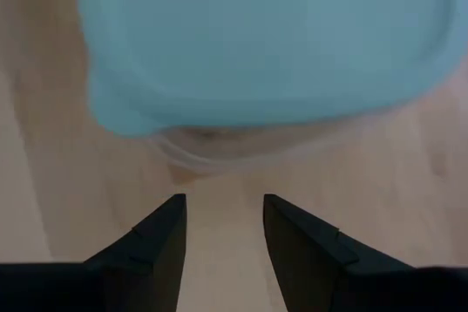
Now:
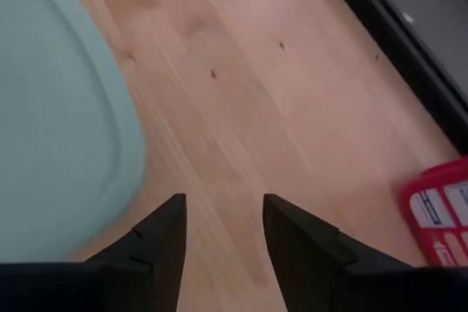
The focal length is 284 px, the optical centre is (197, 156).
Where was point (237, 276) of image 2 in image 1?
[414, 162]
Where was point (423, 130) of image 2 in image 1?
out of view
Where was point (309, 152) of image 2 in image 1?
out of view
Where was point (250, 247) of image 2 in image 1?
[433, 139]
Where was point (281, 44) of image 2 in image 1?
out of view
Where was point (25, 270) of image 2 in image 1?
on the gripper
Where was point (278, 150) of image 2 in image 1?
out of view
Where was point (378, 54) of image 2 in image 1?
out of view
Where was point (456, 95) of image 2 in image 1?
out of view
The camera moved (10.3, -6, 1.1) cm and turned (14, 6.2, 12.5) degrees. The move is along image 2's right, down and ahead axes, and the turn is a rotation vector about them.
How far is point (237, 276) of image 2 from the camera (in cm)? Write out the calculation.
In image 1: (414, 162)
Lens distortion: small
Without the rotation = (414, 162) rotated by (-14, -6.2, -12.5) degrees = (375, 188)
Parallax in x = 375 - 237 = 138 px
Pixels from centre = 375 - 197 = 178 px
Depth = (focal length * move right - pixels from centre * move ahead) / parallax = (284 * 10.3 - 178 * 1.1) / 138 = (2925.2 - 195.8) / 138 = 2729.4 / 138 = 19.8 cm
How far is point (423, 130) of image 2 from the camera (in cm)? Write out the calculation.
In image 1: out of view, so can't triangulate
Depth ~ 24.7 cm
